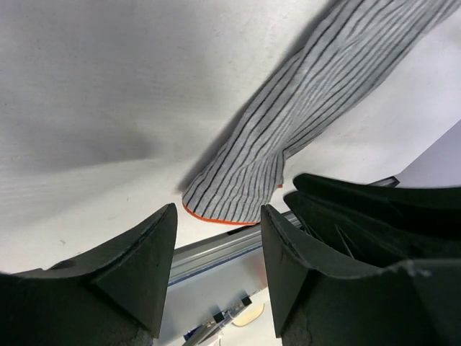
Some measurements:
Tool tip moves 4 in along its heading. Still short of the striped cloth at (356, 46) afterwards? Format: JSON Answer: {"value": false}
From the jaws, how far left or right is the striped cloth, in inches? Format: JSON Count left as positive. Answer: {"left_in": -3.1}
